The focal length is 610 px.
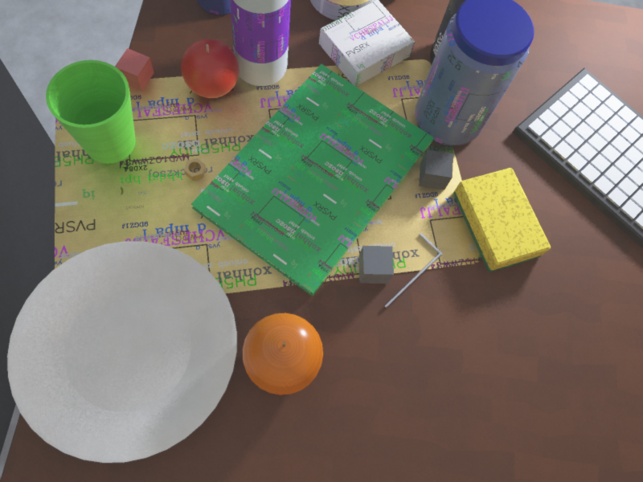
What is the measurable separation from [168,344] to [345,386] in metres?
0.17

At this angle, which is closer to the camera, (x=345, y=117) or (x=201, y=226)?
(x=201, y=226)

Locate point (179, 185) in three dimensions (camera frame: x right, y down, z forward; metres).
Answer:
(-0.148, -0.058, 0.633)

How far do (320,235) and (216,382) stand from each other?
0.579 feet

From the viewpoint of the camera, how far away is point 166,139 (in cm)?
65.1

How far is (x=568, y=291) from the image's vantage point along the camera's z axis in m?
0.63

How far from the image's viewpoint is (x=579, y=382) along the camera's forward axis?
593 millimetres

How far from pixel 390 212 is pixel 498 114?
0.19 metres

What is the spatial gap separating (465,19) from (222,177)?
0.28m

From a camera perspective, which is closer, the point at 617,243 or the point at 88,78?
the point at 88,78

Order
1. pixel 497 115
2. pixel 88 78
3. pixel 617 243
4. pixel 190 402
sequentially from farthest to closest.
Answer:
pixel 497 115 → pixel 617 243 → pixel 88 78 → pixel 190 402

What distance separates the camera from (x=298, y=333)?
522 millimetres

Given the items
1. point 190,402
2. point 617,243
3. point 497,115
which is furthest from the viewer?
point 497,115

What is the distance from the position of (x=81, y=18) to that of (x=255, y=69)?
131.3 cm

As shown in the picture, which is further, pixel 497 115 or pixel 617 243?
pixel 497 115

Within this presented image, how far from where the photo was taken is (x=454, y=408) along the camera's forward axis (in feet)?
1.88

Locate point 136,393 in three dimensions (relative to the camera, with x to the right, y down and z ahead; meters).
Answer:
(-0.168, 0.138, 0.548)

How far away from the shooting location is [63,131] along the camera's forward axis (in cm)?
64.4

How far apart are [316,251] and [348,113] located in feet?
0.55

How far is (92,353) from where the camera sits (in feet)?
1.83

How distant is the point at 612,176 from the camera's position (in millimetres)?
664

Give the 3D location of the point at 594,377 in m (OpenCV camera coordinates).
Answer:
(0.268, 0.134, 0.596)

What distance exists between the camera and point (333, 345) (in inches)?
23.06
